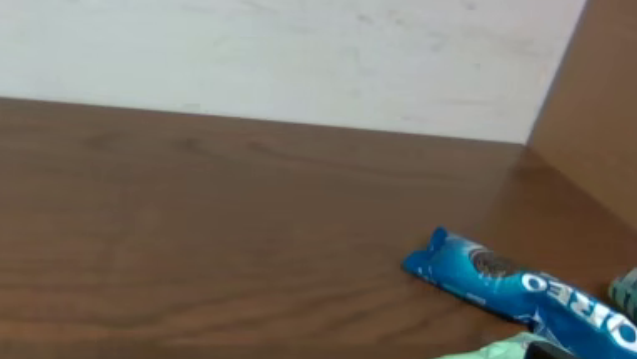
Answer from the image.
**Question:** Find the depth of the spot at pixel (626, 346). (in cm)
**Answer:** Looks like 37 cm.

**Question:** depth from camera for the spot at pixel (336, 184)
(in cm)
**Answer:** 54 cm, roughly.

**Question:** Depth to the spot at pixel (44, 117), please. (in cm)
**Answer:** It's 52 cm away.

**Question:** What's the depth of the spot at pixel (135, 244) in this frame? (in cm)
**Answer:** Close to 38 cm.

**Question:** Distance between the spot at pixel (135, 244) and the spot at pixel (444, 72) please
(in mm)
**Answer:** 454 mm

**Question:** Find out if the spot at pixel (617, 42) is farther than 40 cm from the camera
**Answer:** yes

